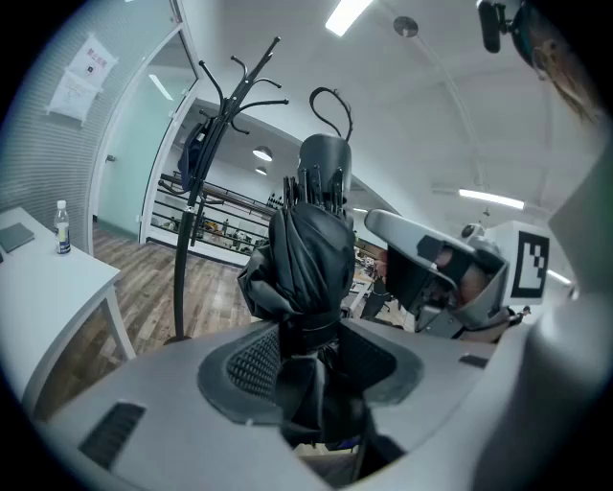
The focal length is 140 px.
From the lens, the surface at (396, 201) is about 10 ft away.
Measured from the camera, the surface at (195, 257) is 6 ft away.
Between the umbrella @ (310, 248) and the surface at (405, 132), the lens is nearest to the umbrella @ (310, 248).
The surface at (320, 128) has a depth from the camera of 6 ft.
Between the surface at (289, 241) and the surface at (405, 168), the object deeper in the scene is the surface at (405, 168).
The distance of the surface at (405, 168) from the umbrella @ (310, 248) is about 12 ft.
